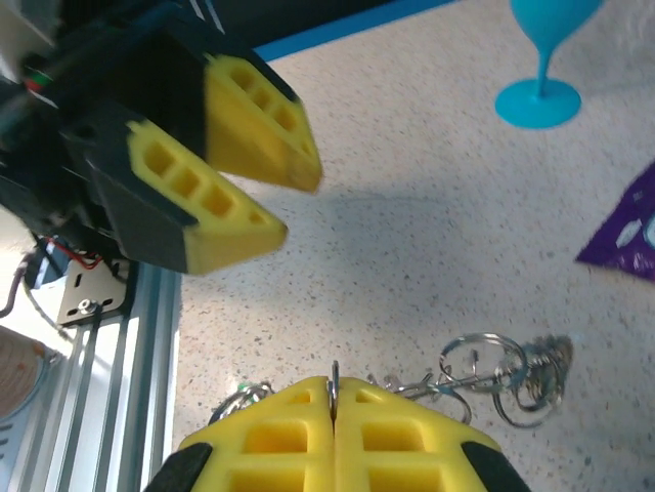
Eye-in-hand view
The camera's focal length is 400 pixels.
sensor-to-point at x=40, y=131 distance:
5.1 in
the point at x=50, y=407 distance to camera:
12.5 in
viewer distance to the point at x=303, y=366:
11.4 in
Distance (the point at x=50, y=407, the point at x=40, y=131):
11.0 in
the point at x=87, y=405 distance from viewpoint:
12.3 in
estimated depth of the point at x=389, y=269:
12.5 in
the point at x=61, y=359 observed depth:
13.4 in
